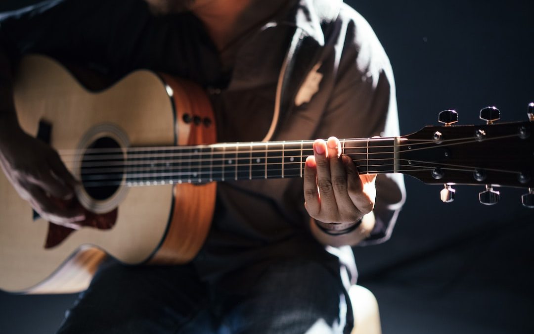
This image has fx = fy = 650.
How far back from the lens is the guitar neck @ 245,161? 110.5 cm.
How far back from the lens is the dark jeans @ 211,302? 123.8 cm.
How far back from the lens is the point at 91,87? 135.5 cm.
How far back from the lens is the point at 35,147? 130.6 cm.
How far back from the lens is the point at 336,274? 118.0 cm.
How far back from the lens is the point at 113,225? 124.4 cm.
